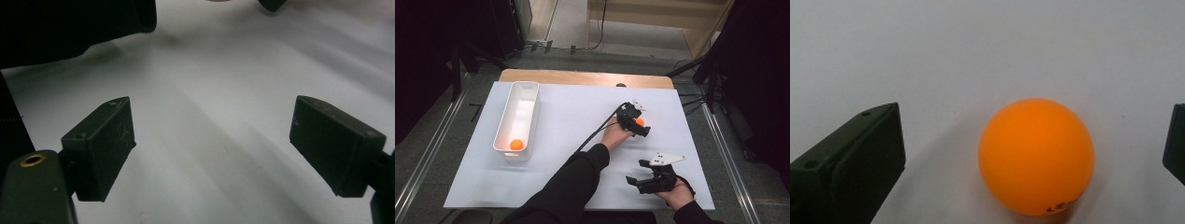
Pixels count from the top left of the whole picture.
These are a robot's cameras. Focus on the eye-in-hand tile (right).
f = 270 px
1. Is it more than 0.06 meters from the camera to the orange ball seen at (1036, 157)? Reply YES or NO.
YES
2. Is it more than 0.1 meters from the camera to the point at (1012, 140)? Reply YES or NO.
NO
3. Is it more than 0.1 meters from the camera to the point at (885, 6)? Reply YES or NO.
YES
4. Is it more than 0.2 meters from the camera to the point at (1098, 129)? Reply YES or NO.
NO
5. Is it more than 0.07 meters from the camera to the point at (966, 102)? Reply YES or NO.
YES
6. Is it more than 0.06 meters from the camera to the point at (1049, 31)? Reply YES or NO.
YES
